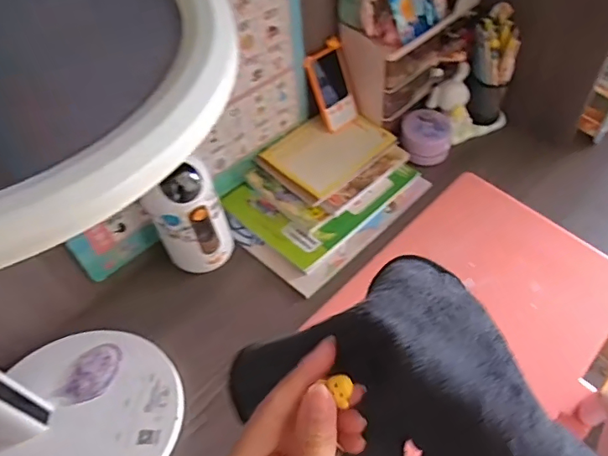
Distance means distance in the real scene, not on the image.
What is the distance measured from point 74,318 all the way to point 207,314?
166 millimetres

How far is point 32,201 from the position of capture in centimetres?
17.0

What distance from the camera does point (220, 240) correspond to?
27.23 inches

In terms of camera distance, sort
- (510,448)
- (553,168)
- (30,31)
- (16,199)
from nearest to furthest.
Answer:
(16,199) < (510,448) < (30,31) < (553,168)

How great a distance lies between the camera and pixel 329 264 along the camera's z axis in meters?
0.718

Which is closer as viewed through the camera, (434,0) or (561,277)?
(561,277)

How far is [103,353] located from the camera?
25.40 inches

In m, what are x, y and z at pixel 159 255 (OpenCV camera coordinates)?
(-0.188, 0.041, 0.736)

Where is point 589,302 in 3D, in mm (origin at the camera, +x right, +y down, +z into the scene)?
(402, 104, 636)

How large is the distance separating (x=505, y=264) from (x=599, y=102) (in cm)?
34.2

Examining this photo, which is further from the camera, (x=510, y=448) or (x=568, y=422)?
(x=568, y=422)

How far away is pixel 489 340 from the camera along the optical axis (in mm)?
230

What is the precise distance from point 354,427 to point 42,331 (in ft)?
1.801

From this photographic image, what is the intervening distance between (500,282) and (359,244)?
209 millimetres

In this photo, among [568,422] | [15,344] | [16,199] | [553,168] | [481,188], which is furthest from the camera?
[553,168]

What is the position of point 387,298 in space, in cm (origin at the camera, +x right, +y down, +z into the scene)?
(4.2, 3.5, 23.7)

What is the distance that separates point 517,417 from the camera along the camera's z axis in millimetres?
217

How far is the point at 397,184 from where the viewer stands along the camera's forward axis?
787mm

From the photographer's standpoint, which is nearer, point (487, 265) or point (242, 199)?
point (487, 265)

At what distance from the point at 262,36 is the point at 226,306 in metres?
0.344

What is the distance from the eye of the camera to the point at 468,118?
2.716ft

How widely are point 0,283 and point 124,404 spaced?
0.629 feet

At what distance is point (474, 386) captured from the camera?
0.216 m
